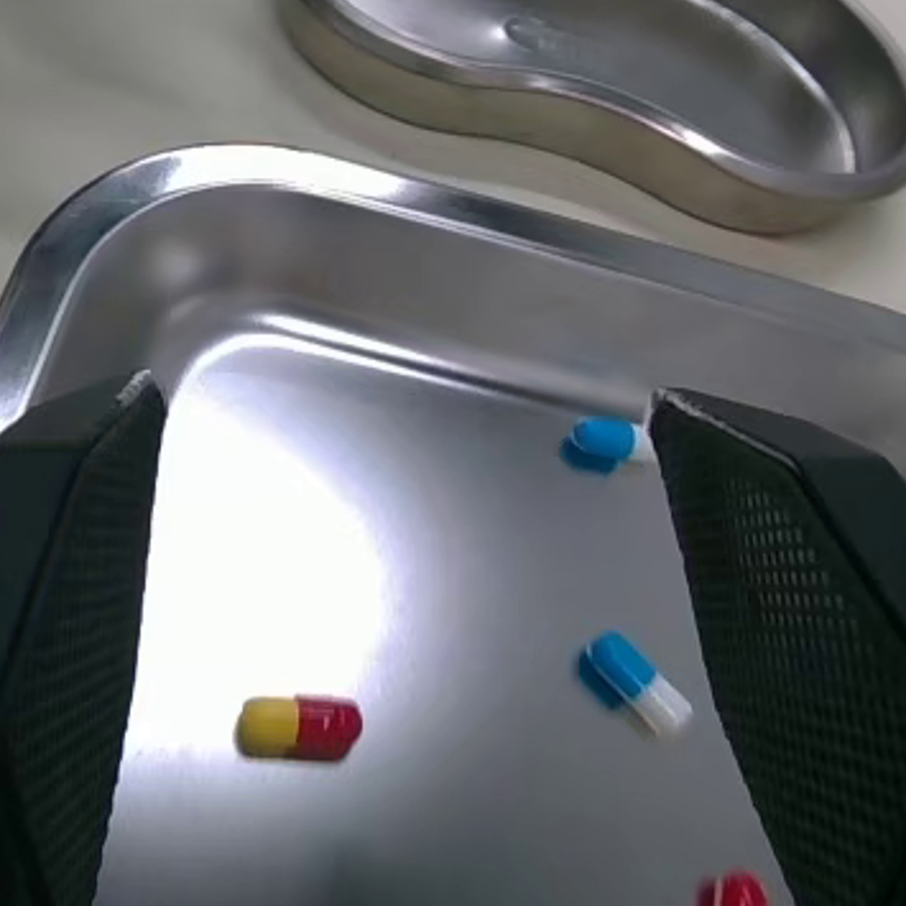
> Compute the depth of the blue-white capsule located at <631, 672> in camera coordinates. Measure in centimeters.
The camera is 17.4cm from the blue-white capsule located at <631, 672>.
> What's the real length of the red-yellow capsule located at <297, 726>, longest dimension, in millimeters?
It's 19mm long.
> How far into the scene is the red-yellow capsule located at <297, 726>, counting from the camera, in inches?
Depth: 6.0in.
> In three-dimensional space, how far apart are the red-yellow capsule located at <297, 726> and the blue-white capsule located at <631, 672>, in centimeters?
Just about 6.2cm.
